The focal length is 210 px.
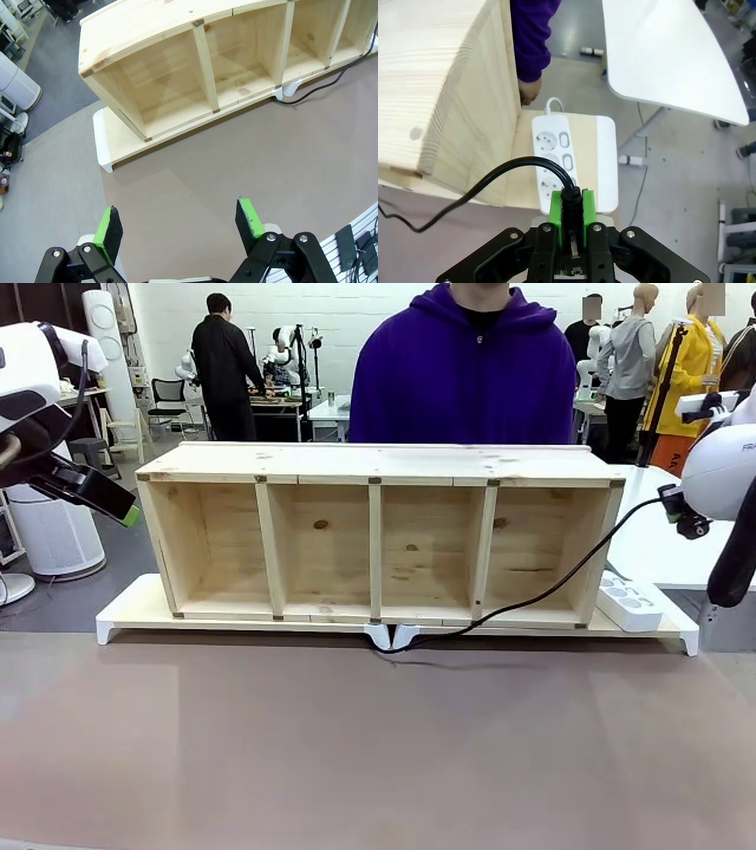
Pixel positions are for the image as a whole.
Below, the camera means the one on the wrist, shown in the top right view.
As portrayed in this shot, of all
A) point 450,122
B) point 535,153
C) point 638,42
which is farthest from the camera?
point 638,42

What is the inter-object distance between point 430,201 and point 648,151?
4.675 ft

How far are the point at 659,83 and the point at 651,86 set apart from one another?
0.122ft

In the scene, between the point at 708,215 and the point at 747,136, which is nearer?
the point at 708,215

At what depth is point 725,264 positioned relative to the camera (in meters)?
1.15

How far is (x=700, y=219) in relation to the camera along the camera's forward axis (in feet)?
4.42

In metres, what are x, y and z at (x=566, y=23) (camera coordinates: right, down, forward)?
(-0.006, -1.299, 2.006)

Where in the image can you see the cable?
(490,179)

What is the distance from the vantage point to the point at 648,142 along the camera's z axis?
1530 mm

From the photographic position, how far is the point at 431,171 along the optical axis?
109 millimetres

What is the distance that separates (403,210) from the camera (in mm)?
370

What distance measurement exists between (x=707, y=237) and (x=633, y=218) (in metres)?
0.69

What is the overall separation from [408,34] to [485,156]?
0.15 m

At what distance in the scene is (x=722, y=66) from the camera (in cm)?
70.1

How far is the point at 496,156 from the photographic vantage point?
288mm

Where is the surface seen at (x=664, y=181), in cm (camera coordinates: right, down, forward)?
(69.9, 25.3, 142.7)

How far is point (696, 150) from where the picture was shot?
156.2cm

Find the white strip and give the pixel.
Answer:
[555,154]

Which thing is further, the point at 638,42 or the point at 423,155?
the point at 638,42

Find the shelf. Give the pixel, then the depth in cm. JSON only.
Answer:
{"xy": [449, 88], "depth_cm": 12.1}
